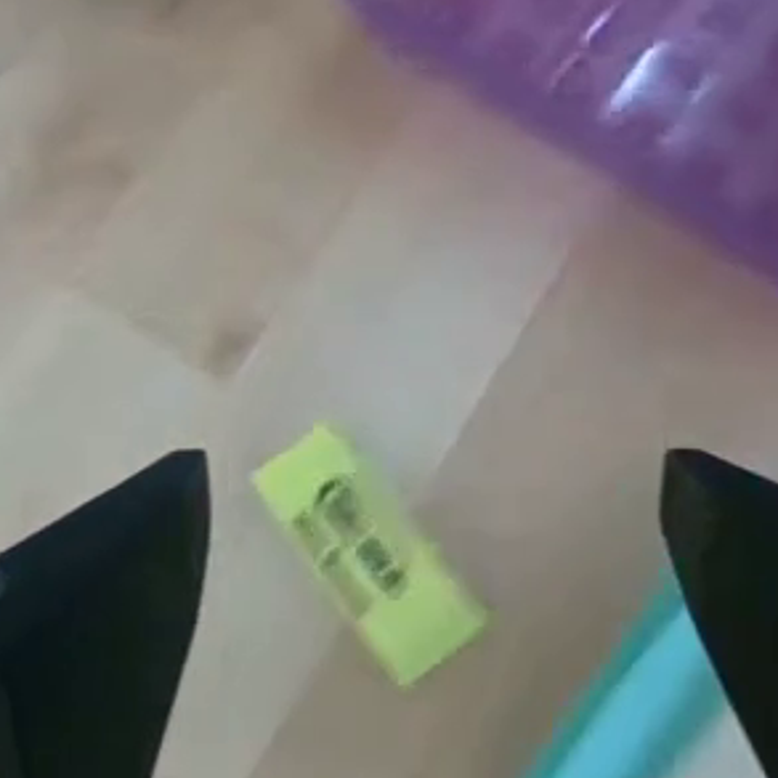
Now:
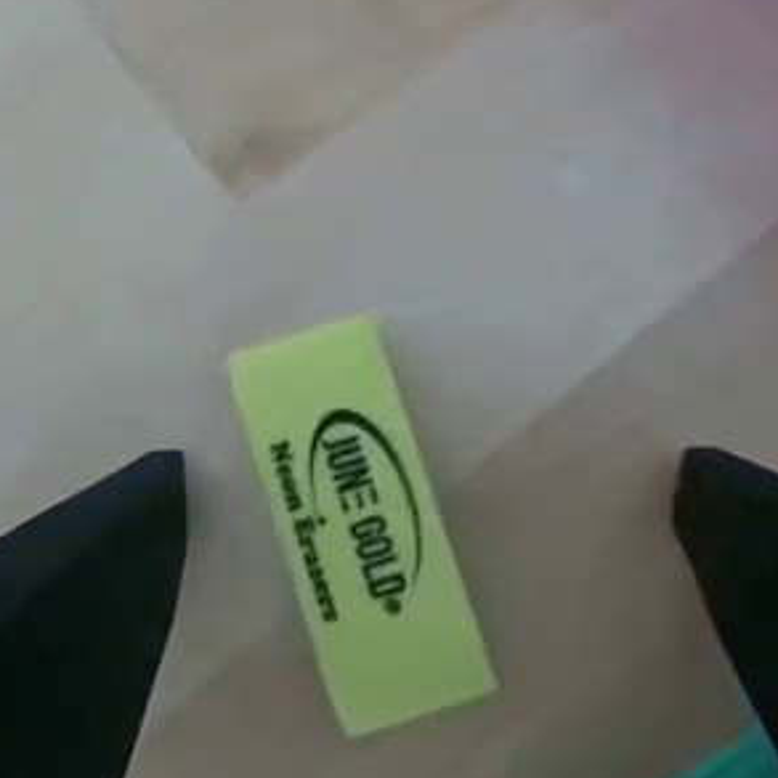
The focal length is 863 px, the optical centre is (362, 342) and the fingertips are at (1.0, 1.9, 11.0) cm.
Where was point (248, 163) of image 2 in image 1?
[224, 356]
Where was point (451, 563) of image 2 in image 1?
[424, 552]
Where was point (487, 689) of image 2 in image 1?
[477, 627]
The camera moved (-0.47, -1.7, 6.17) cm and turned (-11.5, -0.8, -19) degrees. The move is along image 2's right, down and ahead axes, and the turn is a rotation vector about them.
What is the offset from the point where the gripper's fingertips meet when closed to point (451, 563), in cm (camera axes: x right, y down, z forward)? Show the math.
Match in image 1: (424, 552)
Lens distortion: small
Without the rotation = (424, 552) rotated by (11.5, 0.8, 19) degrees = (392, 388)
Disparity in y = 388 − 563 = -175 px
Pixels from centre = 388 − 342 = 46 px
Depth = (focal length × move down − pixels from centre × move ahead) / disparity = (863 × (-1.7) − 46 × 6.17) / (-175) = (-1467.1 − 283.82) / (-175) = -1750.92 / (-175) = 10.0 cm
Right of the camera = (x − centre x) × depth / focal length = (451 − 362) × 10.0 / 863 = 1.0 cm
Down from the camera = (y − centre y) × depth / focal length = (563 − 342) × 10.0 / 863 = 2.6 cm
From the fingertips = (right, down, depth) − fingertips = (1.0, 2.6, 10.0) − (1.0, 1.9, 11.0) = (0.0, 0.7, -1.0) cm
If I closed now, would that point be between the fingertips? yes
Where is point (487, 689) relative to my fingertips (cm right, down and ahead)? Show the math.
Match in image 1: (477, 627)
Lens distortion: small
Without the rotation = (477, 627) rotated by (11.5, 0.8, 19) degrees = (416, 470)
Disparity in y = 470 − 689 = -219 px
Pixels from centre = 470 − 342 = 128 px
Depth = (focal length × move down − pixels from centre × move ahead) / disparity = (863 × (-1.7) − 128 × 6.17) / (-219) = (-1467.1 − 789.76) / (-219) = -2256.86 / (-219) = 10.3 cm
Right of the camera = (x − centre x) × depth / focal length = (487 − 362) × 10.3 / 863 = 1.5 cm
Down from the camera = (y − centre y) × depth / focal length = (689 − 342) × 10.3 / 863 = 4.1 cm
From the fingertips = (right, down, depth) − fingertips = (1.5, 4.1, 10.3) − (1.0, 1.9, 11.0) = (0.5, 2.2, -0.7) cm
If I closed now, would that point be between the fingertips? no
